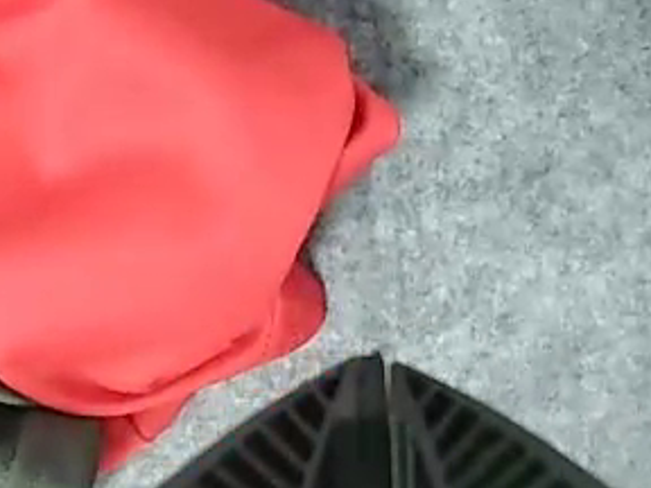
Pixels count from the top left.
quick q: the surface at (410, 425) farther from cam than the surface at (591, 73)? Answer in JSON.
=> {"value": false}
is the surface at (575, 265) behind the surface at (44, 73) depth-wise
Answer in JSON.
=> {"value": true}
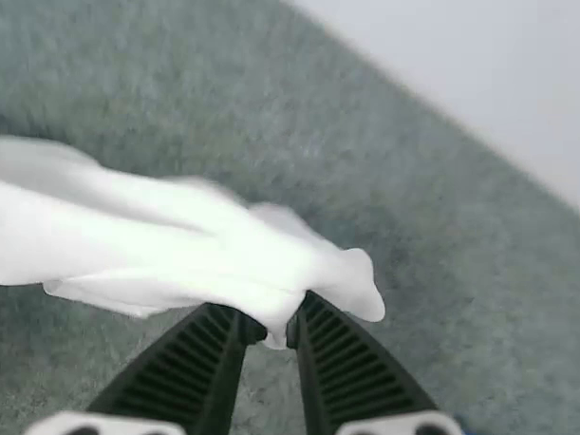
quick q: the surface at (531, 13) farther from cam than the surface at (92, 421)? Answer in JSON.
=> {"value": true}
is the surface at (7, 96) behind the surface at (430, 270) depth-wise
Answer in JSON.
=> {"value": false}
